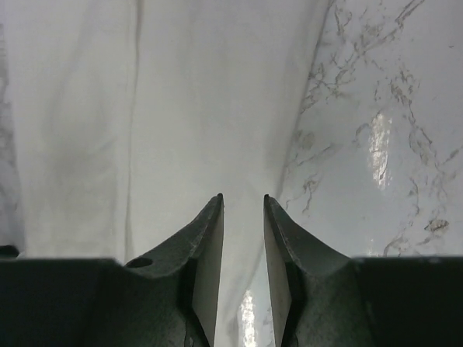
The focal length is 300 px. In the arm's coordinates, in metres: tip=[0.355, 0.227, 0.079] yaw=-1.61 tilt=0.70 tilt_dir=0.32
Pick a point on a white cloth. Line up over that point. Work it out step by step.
White cloth: pixel (227, 40)
Going straight down, the gripper lands at: (268, 174)
Offset right in the image ~ -0.024 m
Offset up in the image ~ 0.085 m
Image right, in the arm's axes = (cos(yaw), sin(yaw)) = (cos(-1.61), sin(-1.61)) = (-0.039, -0.999)
Image up, in the arm's axes = (-sin(yaw), cos(yaw)) = (0.999, -0.039)
Move = offset right * image right + offset up * image up = -0.024 * (-0.039, -0.999) + 0.085 * (0.999, -0.039) = (0.086, 0.021) m
Goal = tip + move = (0.355, 0.227) + (0.086, 0.021) = (0.441, 0.248) m
Distance to move = sqrt(0.086**2 + 0.021**2) = 0.089 m
Lined up already (within 0.02 m)? 0.089 >= 0.02, so no
